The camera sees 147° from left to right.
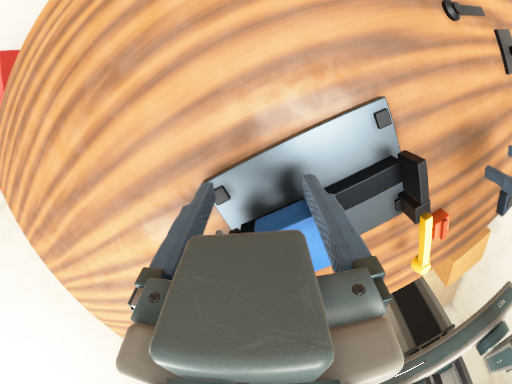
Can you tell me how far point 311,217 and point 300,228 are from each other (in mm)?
12

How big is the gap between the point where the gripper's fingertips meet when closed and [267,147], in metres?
0.050

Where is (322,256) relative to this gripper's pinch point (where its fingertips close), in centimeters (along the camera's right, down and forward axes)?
(5.5, 5.9, -1.1)

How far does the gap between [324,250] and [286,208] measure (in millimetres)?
49

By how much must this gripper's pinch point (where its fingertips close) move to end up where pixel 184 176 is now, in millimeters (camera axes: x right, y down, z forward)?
(-85, -14, 53)

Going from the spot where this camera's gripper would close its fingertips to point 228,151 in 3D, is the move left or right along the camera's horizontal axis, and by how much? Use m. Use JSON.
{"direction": "left", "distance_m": 0.031}

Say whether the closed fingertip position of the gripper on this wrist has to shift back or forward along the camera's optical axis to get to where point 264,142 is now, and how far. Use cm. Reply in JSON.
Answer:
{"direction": "forward", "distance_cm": 3.3}

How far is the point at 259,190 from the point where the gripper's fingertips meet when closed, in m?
0.040

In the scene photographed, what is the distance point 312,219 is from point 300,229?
0.012 meters

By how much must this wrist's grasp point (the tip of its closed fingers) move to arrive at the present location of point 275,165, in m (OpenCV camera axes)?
(0.017, -0.022, 0.028)

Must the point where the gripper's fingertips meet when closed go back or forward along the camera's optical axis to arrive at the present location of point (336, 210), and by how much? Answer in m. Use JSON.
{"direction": "back", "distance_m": 0.059}

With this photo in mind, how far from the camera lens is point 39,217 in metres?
0.282

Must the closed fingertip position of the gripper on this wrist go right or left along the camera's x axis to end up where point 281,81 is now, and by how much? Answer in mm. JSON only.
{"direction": "right", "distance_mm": 23}

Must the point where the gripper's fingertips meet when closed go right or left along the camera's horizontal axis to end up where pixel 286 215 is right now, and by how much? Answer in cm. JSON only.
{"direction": "right", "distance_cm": 2.3}

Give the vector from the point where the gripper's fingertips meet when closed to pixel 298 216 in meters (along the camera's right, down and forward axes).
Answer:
(0.031, 0.023, -0.019)

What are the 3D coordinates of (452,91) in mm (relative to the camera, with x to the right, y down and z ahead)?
(267, -136, 150)

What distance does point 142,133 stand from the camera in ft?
0.660

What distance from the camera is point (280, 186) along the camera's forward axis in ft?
0.674

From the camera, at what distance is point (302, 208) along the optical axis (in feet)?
0.513

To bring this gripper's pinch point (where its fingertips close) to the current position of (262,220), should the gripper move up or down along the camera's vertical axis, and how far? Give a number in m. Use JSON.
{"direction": "down", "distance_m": 0.029}
